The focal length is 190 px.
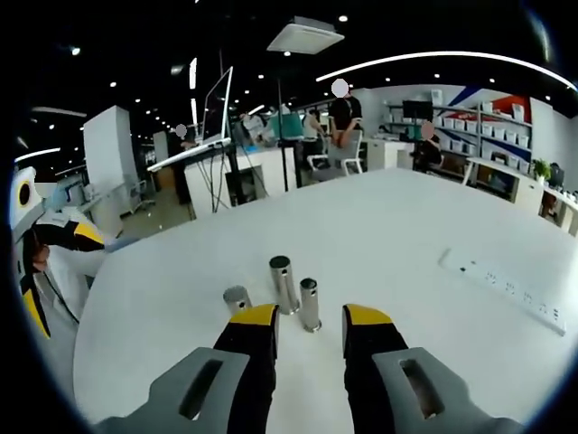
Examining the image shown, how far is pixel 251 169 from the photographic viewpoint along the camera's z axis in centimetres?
210.5

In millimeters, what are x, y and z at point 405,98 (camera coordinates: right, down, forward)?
(2954, -3475, 4015)

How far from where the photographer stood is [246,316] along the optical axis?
0.09 metres

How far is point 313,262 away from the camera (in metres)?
0.26

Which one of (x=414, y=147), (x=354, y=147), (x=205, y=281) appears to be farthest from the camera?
(x=414, y=147)

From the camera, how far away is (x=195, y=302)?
7.82 inches

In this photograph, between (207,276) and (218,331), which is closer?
(218,331)

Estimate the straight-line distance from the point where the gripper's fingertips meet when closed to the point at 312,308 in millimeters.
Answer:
30

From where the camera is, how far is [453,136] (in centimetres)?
319.2

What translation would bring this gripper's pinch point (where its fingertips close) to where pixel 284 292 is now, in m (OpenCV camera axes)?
(-0.020, 0.006, 0.047)

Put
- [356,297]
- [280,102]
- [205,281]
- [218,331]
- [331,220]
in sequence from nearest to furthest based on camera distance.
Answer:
[218,331]
[356,297]
[205,281]
[331,220]
[280,102]

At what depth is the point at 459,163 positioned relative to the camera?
10.565 feet

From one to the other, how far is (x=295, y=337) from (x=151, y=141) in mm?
5161

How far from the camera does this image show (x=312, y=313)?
154mm

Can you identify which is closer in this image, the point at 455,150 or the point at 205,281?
the point at 205,281

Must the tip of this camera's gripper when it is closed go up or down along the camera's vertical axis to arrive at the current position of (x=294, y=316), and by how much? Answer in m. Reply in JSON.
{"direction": "down", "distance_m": 0.037}

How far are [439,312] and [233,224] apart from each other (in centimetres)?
39.2

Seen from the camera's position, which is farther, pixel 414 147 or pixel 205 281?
pixel 414 147

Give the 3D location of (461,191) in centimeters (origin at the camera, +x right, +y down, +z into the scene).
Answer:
(58.3, -10.7, 50.6)

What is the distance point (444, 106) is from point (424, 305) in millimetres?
5445

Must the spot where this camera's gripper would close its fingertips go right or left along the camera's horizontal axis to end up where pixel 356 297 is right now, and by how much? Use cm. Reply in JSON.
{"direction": "right", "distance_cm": 5.9}

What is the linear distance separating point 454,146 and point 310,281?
17.029 ft

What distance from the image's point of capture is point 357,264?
0.823ft

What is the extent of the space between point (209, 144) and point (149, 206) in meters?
4.03

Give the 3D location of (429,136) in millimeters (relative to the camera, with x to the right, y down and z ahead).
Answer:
(2417, -1592, 2750)

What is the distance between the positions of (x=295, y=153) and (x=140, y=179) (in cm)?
376.2

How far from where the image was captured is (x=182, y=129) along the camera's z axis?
3.46 meters
